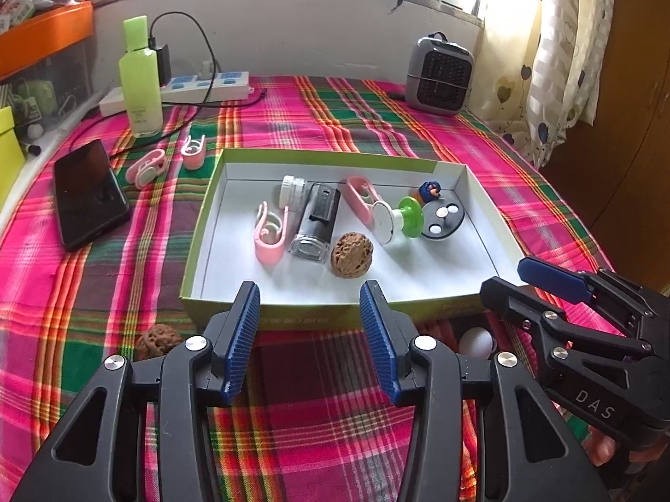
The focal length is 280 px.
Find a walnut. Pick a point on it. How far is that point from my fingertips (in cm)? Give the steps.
Where the fingertips would meet: pixel (308, 290), depth ≈ 13.1 cm
Walnut: pixel (351, 257), depth ≈ 17.7 cm
Forward = object depth - fingertip depth = 17.7 - 13.1 = 4.6 cm
Right of the fingertips ≈ 2.7 cm
Down from the fingertips ≈ -0.9 cm
Distance = sqrt(forward^2 + right^2 + down^2) = sqrt(4.6^2 + 2.7^2 + (-0.9)^2) = 5.4 cm
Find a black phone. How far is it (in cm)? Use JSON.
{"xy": [92, 203], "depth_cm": 20.8}
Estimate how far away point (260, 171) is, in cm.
25.2
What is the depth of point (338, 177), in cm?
26.0
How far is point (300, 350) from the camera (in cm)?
15.6
